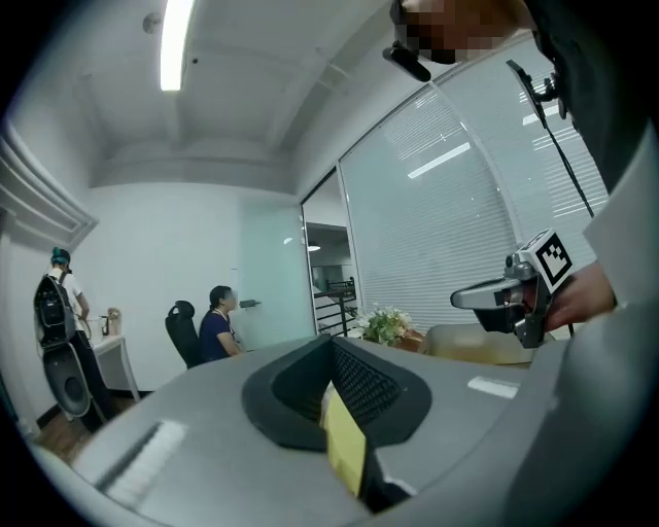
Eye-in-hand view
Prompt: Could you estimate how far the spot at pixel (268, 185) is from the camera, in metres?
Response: 2.16

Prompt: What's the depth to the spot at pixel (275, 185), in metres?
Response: 2.23

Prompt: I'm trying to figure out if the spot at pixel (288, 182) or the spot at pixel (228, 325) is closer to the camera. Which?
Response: spot at pixel (228, 325)

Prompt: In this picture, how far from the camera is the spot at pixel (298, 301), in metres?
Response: 2.08

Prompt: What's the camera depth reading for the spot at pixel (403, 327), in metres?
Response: 0.65

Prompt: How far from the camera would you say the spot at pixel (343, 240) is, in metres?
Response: 4.35

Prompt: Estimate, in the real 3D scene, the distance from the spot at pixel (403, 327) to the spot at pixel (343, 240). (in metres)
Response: 3.81

